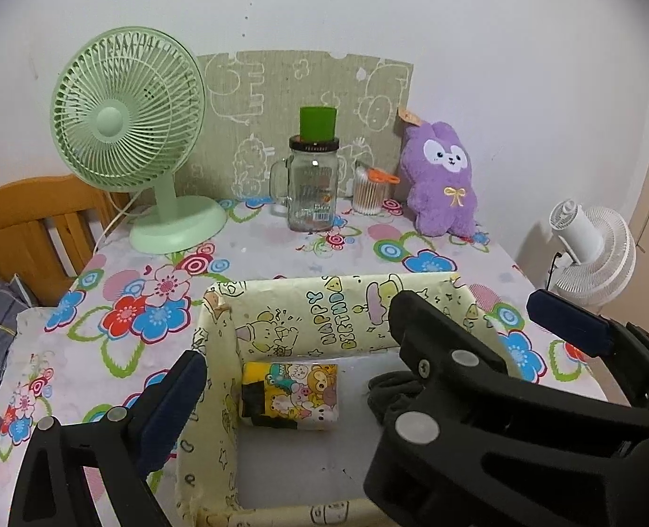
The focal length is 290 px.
- the depth at pixel (411, 150)? Give it in centimeters.
- approximately 45.9 cm
- Camera distance of pixel (180, 214)? Give it in centimeters.
- approximately 43.4 cm
- Do you think pixel (142, 148) or pixel (534, 122) is closer to the camera?
- pixel (142, 148)
- How far away from the viewer does pixel (408, 296) sit? Give it in centimeters.
- approximately 9.7 cm
- Compare pixel (200, 375) with pixel (207, 144): which one is closer to the camera?
- pixel (200, 375)
- Now find how far pixel (408, 296) is from pixel (411, 150). Give it in centimeters.
- approximately 43.4 cm
- Judging from the image, how far is pixel (142, 148) from pixel (180, 214)? Give it in centimeters.
- approximately 18.2 cm
